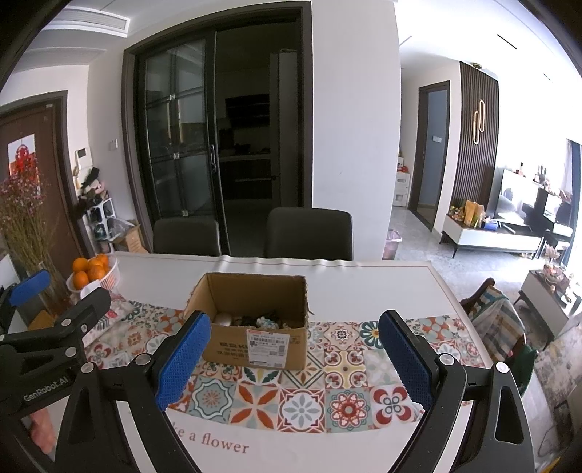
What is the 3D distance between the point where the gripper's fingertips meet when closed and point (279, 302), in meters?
0.40

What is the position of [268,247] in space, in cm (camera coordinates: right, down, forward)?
(-11.1, -1.4, 98.6)

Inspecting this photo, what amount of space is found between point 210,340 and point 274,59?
183.7 centimetres

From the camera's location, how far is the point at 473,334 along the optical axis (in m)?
0.45

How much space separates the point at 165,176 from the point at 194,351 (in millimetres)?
1990

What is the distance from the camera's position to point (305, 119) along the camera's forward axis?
127.6 cm

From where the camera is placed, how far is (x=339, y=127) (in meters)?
1.29

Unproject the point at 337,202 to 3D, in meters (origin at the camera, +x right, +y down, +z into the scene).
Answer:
(0.309, -0.345, 1.561)

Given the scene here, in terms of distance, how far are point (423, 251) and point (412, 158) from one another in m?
1.83

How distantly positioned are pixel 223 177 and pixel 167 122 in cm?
199.0

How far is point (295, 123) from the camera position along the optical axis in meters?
1.47

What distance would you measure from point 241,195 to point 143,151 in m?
2.09

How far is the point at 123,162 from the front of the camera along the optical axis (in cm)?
143.3

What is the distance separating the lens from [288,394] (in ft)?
1.27

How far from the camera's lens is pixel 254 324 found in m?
0.52

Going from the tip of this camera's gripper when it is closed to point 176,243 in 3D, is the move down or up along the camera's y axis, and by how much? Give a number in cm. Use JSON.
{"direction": "up", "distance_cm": 6.9}

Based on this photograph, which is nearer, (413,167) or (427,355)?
(427,355)

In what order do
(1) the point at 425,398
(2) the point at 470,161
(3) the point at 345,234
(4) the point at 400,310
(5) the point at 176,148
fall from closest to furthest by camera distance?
1. (1) the point at 425,398
2. (4) the point at 400,310
3. (3) the point at 345,234
4. (5) the point at 176,148
5. (2) the point at 470,161

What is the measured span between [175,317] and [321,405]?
1.489 feet

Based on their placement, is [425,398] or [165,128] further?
[165,128]

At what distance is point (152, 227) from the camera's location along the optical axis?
1858 mm

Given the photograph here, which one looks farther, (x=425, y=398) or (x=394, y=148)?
(x=394, y=148)

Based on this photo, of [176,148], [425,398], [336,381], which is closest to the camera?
[425,398]

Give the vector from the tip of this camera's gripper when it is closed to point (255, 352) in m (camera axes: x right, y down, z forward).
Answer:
(-0.076, 0.160, 0.269)

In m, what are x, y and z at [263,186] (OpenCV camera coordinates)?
(-0.484, -1.010, 3.435)

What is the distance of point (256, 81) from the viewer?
2596 mm

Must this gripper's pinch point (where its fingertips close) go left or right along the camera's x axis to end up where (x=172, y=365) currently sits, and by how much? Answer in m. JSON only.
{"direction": "left", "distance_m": 0.051}
